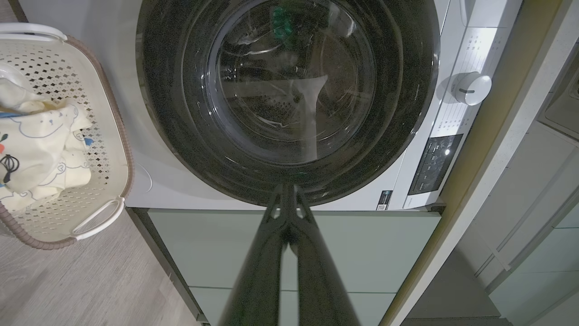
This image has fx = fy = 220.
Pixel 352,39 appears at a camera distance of 35.6 centimeters.
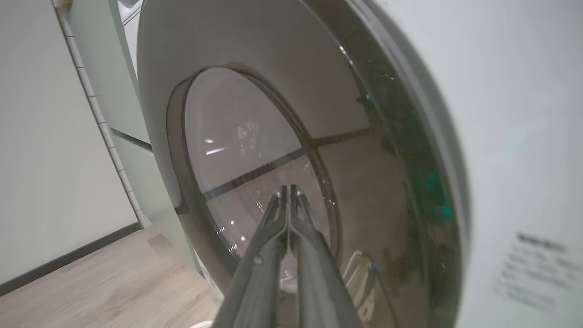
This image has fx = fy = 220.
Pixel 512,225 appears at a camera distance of 10.7 centimeters.
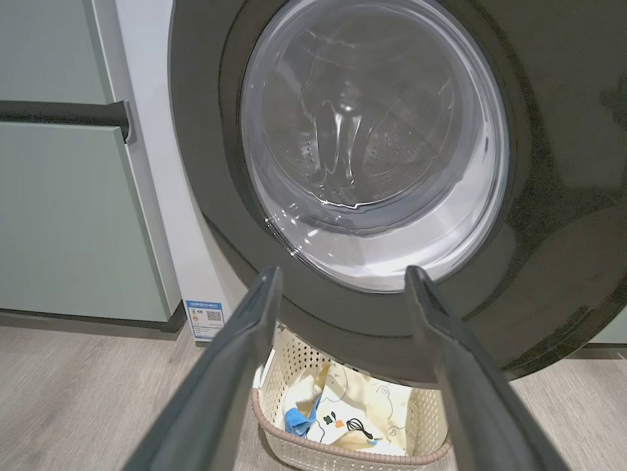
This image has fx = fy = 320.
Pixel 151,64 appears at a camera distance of 39.8 centimeters.
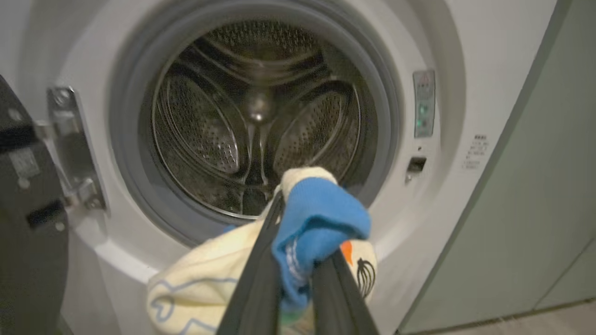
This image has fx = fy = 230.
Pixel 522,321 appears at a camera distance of 62.3 centimeters.
